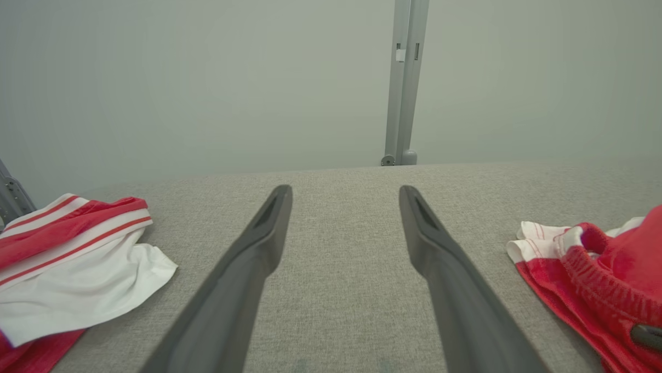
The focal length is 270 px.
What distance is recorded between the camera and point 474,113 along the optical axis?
659 millimetres

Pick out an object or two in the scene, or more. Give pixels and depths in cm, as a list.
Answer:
- plain pale wall [150,73]: 55.7 cm
- grey metal frame post [405,78]: 60.8 cm

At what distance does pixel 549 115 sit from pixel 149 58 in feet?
3.128

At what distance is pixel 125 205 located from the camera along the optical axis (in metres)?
0.237

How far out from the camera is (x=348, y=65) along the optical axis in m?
0.576

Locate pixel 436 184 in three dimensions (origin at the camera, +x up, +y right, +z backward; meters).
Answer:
(0.003, 0.130, -0.327)

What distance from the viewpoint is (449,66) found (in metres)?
0.597

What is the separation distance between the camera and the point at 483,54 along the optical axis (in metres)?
0.586

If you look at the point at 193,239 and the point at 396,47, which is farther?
the point at 396,47

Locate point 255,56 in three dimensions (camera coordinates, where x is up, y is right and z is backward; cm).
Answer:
(27.2, -15.7, -55.6)

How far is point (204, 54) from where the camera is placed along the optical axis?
1.792 feet

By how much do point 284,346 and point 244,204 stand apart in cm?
16.7

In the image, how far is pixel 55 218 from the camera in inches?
8.43

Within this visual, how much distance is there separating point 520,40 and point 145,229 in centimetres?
77.8

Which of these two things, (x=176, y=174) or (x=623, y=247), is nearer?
(x=623, y=247)

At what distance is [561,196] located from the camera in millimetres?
293

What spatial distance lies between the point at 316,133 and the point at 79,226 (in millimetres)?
500

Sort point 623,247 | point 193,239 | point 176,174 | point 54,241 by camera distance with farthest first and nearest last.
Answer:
point 176,174
point 193,239
point 54,241
point 623,247
